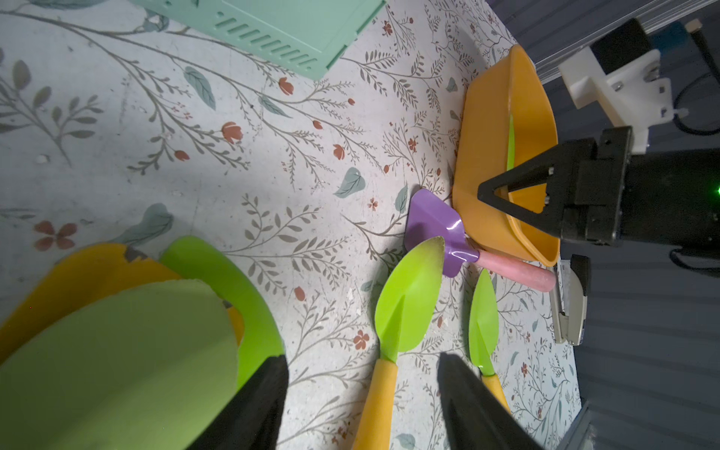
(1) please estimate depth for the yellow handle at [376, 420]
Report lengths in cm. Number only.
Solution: 16.6
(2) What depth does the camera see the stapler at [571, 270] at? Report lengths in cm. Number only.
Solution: 44.1
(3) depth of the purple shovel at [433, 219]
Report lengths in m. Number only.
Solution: 0.244
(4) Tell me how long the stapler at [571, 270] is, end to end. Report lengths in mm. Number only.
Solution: 146
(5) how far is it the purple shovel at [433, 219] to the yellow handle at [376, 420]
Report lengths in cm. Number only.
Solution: 16.0
